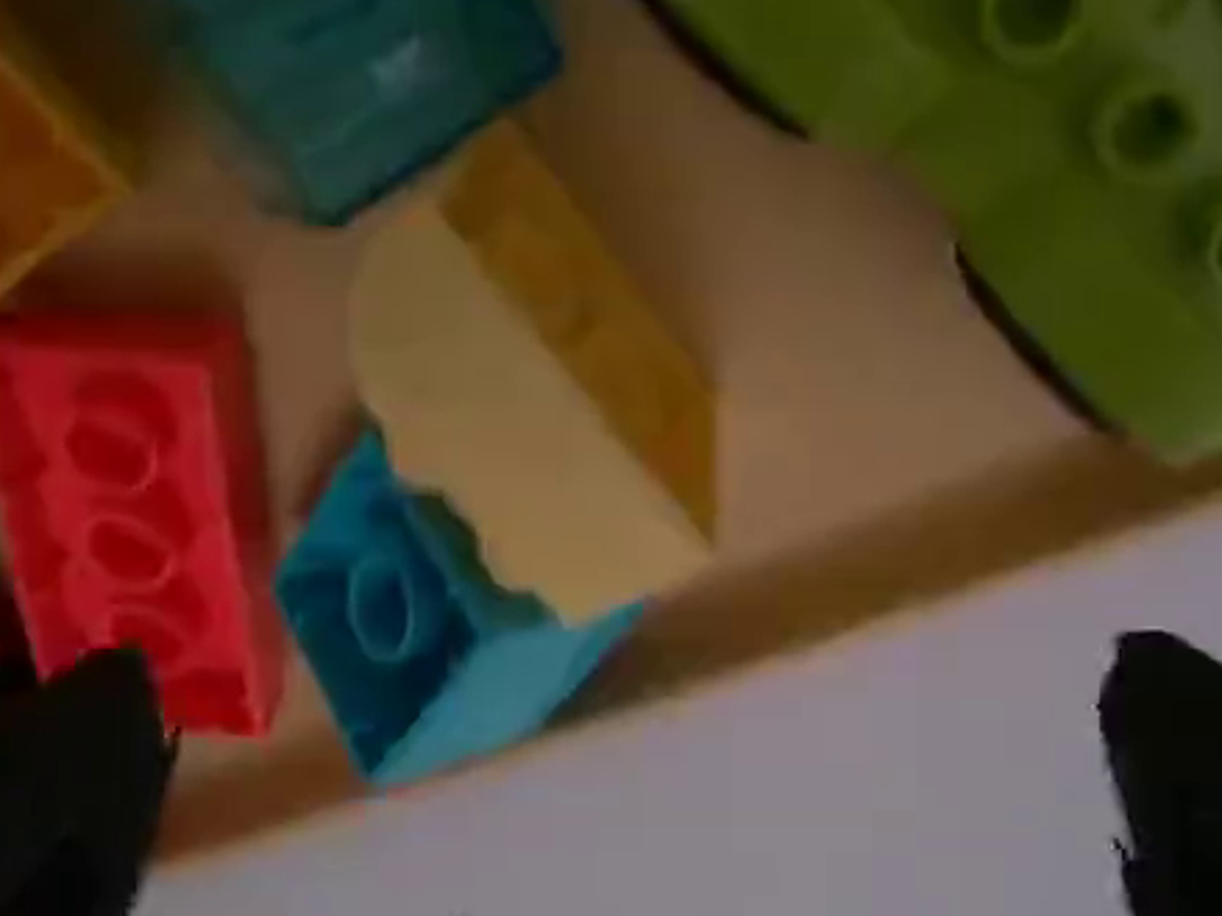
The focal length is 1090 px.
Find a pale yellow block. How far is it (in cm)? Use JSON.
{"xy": [533, 396], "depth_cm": 10.4}
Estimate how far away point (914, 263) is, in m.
0.128
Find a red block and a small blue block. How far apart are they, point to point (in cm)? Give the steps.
Red block: pixel (112, 419), depth: about 13.2 cm
Small blue block: pixel (438, 666), depth: about 13.4 cm
Offset in the image plane: about 5.0 cm
Depth offset = 13.4 - 13.2 = 0.2 cm
Total distance = sqrt(offset in the image plane^2 + depth offset^2) = sqrt(5.0^2 + 0.2^2) = 5.0 cm
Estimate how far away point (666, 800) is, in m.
0.179
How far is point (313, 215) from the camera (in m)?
0.102
